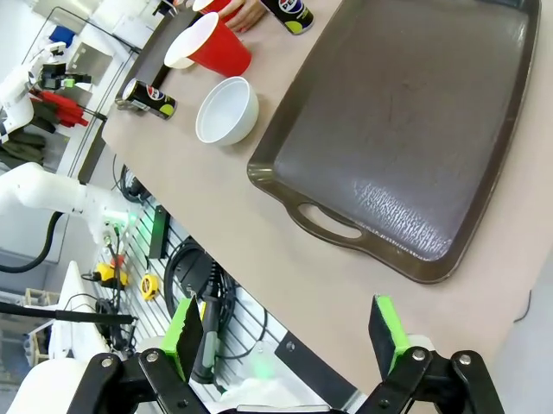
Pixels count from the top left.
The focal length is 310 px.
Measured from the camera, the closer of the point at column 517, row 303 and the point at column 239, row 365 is the point at column 517, row 303.
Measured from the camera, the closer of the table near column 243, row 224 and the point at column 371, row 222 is the point at column 371, row 222.
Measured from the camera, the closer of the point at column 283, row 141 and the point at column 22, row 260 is the point at column 283, row 141.
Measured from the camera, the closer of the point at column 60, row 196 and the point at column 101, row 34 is the point at column 60, row 196.
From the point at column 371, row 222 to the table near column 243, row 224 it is 18 centimeters.
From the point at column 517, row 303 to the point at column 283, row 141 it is 34 centimeters.
